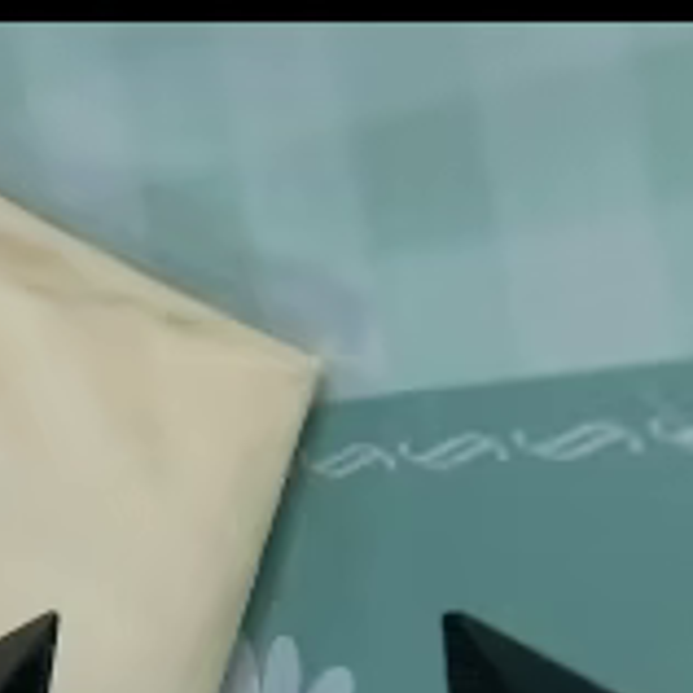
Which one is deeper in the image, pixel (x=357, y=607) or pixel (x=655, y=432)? Pixel (x=357, y=607)
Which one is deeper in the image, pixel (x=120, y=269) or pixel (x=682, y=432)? Pixel (x=120, y=269)
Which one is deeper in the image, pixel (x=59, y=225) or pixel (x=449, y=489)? Pixel (x=59, y=225)
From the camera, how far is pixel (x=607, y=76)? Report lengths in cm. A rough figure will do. Approx. 28 cm
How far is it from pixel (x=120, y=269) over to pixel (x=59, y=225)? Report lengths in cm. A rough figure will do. Approx. 4 cm
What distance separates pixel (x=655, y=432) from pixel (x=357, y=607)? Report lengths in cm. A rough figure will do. Approx. 11 cm
